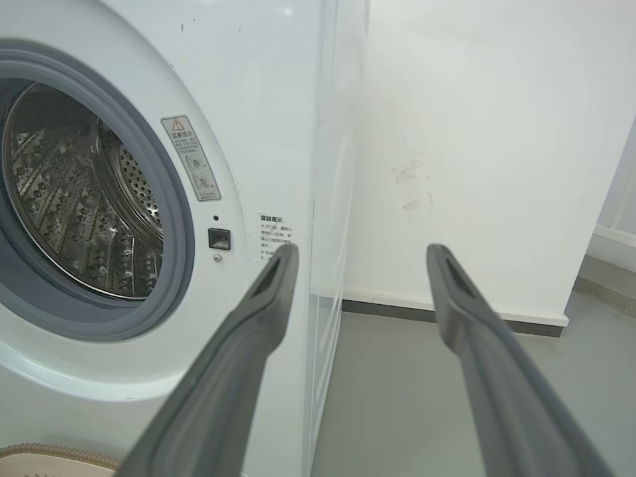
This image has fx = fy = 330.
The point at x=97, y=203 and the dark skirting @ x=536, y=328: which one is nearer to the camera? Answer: The point at x=97, y=203.
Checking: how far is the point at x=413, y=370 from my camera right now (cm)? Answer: 83 centimeters.
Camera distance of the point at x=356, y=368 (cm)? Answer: 84 centimeters.
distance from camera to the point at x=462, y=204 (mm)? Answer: 873 millimeters.
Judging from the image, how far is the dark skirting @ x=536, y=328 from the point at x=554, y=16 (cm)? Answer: 86 centimeters.
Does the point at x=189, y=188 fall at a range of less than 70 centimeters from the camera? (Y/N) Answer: Y.
